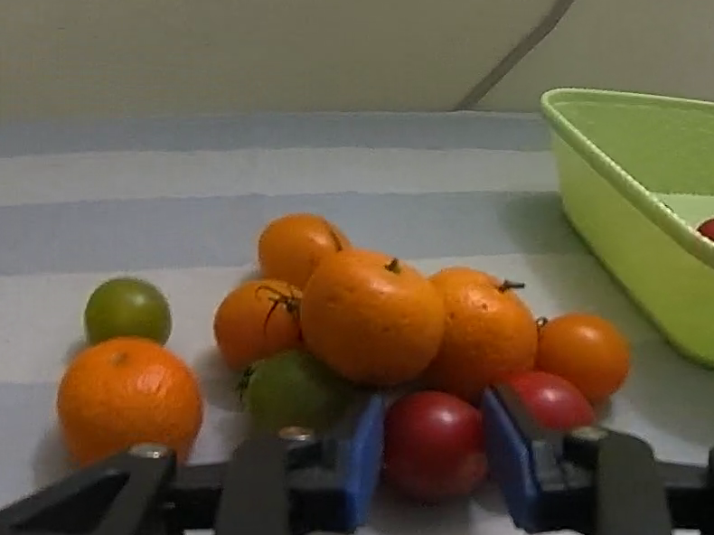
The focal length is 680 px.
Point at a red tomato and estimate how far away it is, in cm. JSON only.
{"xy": [433, 445], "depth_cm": 15.3}
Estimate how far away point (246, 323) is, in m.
0.180
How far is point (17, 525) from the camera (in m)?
0.068
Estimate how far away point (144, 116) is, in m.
0.367
